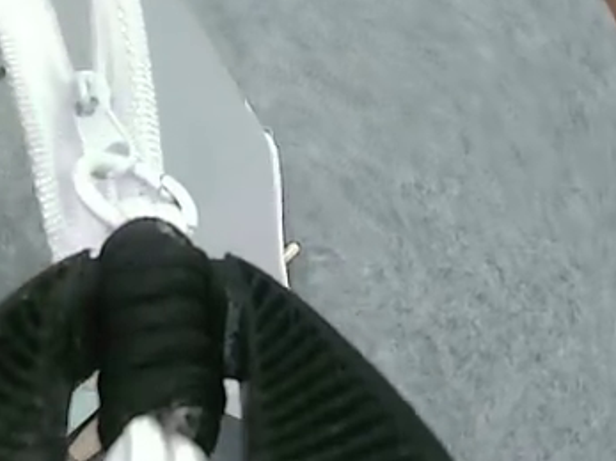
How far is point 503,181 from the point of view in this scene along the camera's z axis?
0.448 m

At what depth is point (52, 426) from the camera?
9.7 cm

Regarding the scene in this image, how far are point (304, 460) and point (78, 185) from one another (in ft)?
0.245

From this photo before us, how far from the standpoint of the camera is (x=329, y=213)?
0.399 m

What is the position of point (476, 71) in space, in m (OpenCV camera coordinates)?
(0.095, -0.090, 0.458)

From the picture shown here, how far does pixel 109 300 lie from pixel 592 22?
45.3 cm

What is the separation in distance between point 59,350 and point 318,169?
0.984 feet

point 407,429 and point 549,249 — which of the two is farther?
point 549,249

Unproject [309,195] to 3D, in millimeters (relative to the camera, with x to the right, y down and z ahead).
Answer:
(1, -17, 397)

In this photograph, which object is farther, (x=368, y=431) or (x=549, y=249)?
(x=549, y=249)

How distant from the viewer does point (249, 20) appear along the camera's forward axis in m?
0.406

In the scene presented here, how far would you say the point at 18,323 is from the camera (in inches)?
4.24

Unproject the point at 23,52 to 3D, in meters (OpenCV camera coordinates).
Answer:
(-0.054, -0.034, 0.148)

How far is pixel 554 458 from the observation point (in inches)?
16.53

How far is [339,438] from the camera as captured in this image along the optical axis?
0.095m

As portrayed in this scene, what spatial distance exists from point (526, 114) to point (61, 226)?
1.203 ft

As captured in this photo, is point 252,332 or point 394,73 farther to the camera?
point 394,73

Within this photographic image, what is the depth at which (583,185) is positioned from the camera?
470 mm

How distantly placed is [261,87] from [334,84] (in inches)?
1.63

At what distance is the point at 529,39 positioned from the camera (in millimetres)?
479

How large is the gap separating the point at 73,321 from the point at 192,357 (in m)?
0.018
